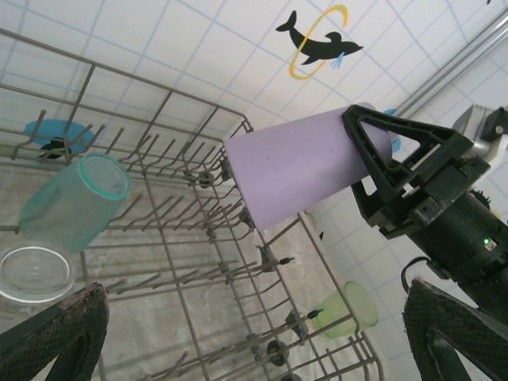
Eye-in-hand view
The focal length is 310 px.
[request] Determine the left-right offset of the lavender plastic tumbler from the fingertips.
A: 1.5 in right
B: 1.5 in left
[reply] A
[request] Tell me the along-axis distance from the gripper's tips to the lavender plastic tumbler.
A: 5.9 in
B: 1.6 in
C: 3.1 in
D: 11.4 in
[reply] A
